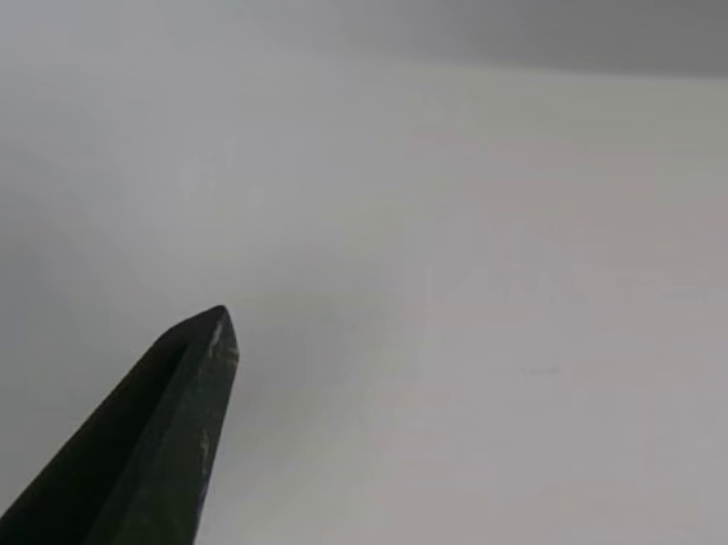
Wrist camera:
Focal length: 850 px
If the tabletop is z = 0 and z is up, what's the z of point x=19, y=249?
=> About 0.000 m
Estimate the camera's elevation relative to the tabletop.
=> About 0.315 m
